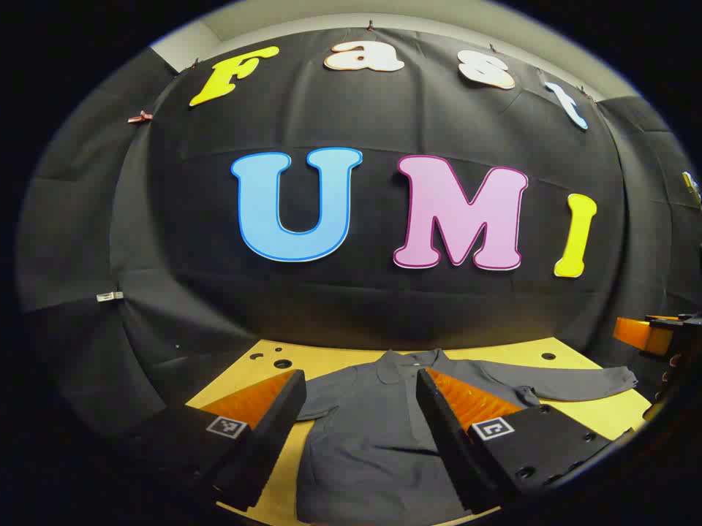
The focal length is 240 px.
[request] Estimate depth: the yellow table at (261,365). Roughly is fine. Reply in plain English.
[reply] Relative to the camera, the yellow table at (261,365) sits at a depth of 56 centimetres.
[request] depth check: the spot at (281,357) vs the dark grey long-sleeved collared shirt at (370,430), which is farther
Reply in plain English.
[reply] In terms of distance to the camera, between the spot at (281,357) and the dark grey long-sleeved collared shirt at (370,430) the larger belongs to the spot at (281,357).
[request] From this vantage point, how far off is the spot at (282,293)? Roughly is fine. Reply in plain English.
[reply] The spot at (282,293) has a depth from the camera of 63 centimetres.
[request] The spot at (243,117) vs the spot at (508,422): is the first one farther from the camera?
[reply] yes
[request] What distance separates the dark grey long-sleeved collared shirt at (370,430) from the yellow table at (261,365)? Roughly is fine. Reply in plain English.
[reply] The dark grey long-sleeved collared shirt at (370,430) and the yellow table at (261,365) sit about 36 centimetres from each other.
